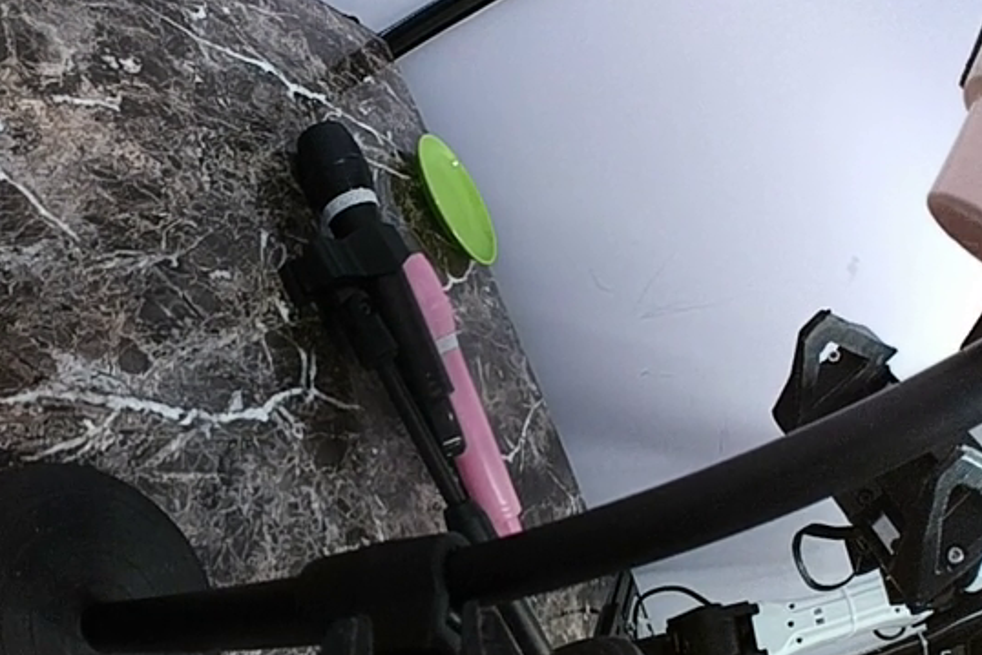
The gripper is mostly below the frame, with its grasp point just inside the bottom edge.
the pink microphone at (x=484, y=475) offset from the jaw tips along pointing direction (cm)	27.7
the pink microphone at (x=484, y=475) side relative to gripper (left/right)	right
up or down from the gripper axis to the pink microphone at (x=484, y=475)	down
